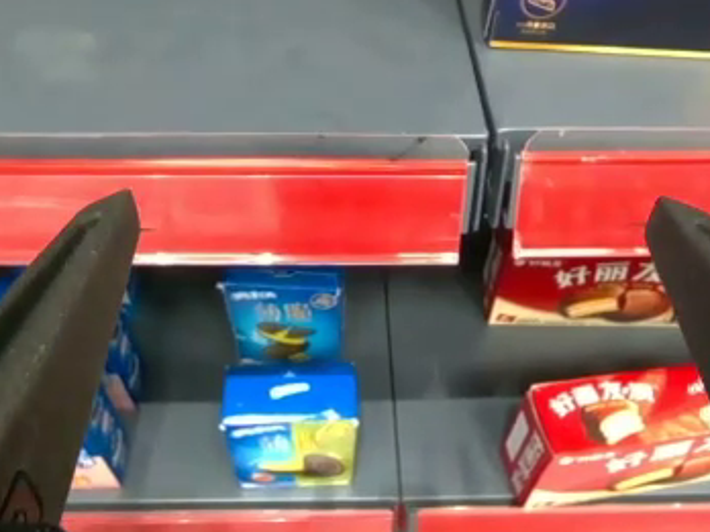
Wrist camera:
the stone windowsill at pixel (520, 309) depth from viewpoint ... Not in frame.
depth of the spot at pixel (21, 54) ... 26.5 cm.
